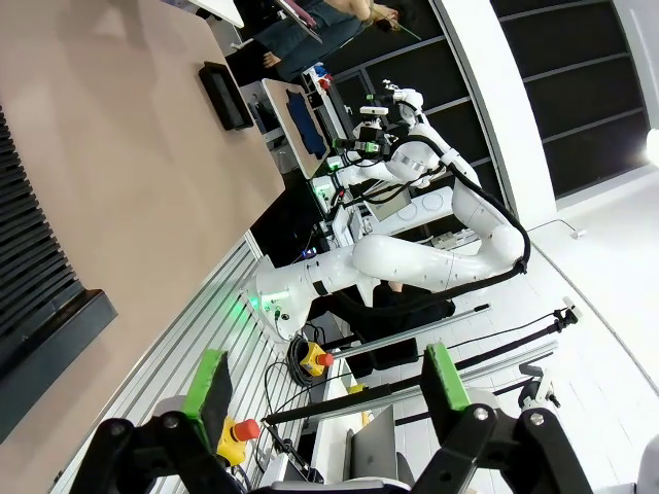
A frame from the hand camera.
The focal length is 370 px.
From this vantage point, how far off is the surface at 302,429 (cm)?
The surface at 302,429 sits about 94.7 cm away.

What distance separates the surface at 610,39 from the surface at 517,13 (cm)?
155.9 cm or so.

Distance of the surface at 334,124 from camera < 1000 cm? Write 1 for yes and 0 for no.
1

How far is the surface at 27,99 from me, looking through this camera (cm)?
It's roughly 29.3 cm from the lens.

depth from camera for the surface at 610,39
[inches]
The depth is 138.8 in.

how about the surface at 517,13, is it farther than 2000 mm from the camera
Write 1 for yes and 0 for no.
1

